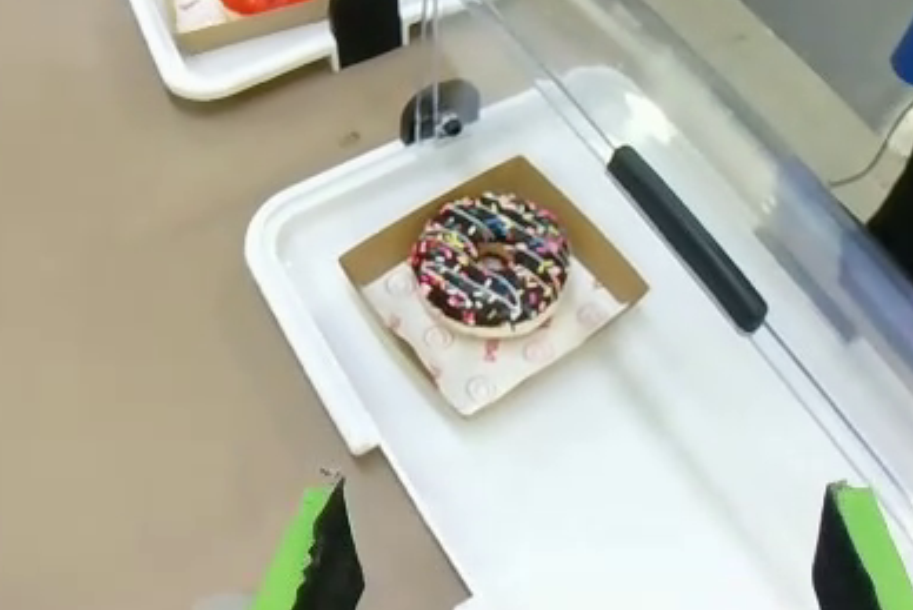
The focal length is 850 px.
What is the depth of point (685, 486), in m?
0.473
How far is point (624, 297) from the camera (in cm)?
51.5
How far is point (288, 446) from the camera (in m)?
0.466
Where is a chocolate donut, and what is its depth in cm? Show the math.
Location: (490, 257)
Edges: (410, 264), (568, 264)
Size in the image = 568 - 410 = 158 px
Actual size ≈ 9.4 cm
Distance from the camera = focal length × actual size / size in the image = 850 × 9.4 / 158 = 50.6 cm
